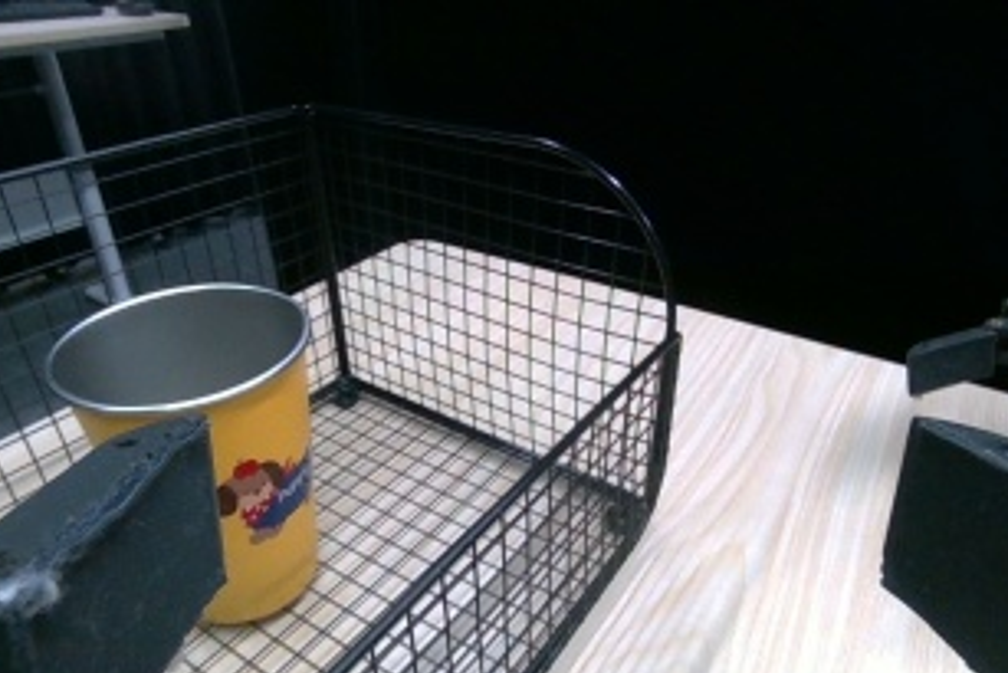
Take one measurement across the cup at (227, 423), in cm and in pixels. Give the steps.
Actual size ≈ 12.3 cm
Edge pixels: (143, 296), (317, 559)
Size in pixels = √((317 - 143)² + (559 - 296)²) = 315 px
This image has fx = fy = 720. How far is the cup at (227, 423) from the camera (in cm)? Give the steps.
Depth = focal length × actual size / size in pixels = 720 × 12.3 / 315 = 28.1 cm
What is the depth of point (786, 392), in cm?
43.0
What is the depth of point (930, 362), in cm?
33.0
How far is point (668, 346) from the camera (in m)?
0.284
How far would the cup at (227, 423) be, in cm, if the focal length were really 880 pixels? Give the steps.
Depth = focal length × actual size / size in pixels = 880 × 12.3 / 315 = 34.4 cm
